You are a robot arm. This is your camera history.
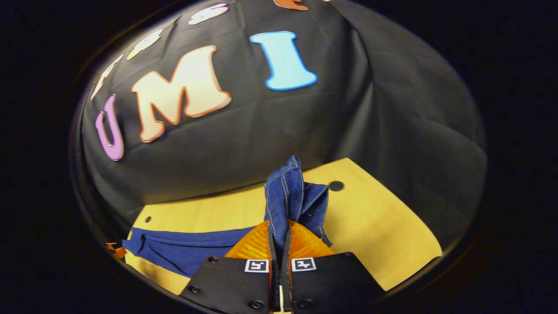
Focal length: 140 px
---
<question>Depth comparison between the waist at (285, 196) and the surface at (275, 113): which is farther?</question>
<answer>The surface at (275, 113)</answer>
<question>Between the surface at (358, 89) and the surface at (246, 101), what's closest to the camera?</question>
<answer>The surface at (246, 101)</answer>
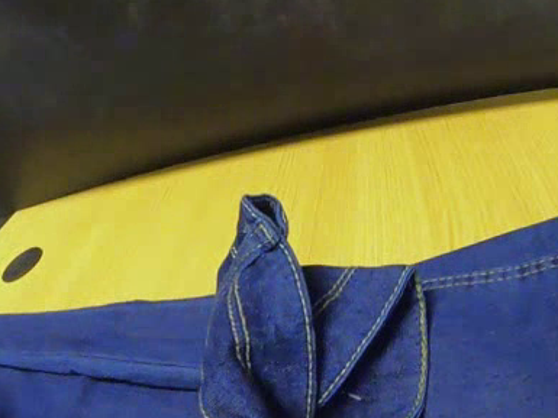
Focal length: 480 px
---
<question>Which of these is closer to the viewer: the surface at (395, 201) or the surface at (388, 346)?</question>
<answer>The surface at (388, 346)</answer>
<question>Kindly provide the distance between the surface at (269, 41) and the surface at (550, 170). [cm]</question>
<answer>~22.2cm</answer>
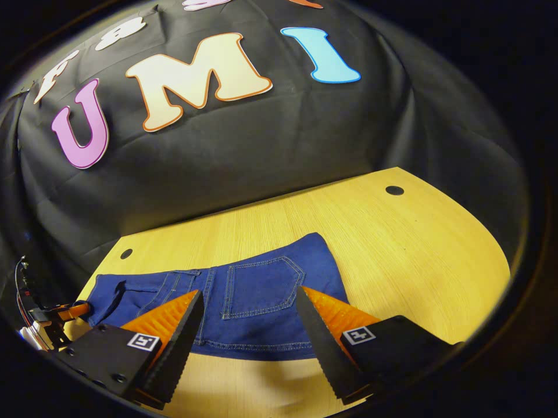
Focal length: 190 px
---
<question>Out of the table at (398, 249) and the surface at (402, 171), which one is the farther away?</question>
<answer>The surface at (402, 171)</answer>
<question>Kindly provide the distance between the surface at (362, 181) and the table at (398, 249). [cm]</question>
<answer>~33.2cm</answer>
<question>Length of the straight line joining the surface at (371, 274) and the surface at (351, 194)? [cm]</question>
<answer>~30.1cm</answer>
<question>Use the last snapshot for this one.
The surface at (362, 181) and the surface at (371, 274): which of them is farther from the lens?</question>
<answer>The surface at (362, 181)</answer>
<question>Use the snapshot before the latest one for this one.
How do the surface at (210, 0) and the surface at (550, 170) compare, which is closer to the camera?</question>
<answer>The surface at (550, 170)</answer>
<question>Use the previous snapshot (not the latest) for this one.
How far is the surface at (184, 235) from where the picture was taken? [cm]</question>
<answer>~32.9cm</answer>
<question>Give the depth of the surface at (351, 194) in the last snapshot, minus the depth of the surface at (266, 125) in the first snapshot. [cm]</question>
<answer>7.6cm</answer>
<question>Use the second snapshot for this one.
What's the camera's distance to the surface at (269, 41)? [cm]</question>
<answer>~33.1cm</answer>
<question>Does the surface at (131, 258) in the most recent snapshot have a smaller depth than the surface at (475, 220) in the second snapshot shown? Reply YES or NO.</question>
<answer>NO</answer>
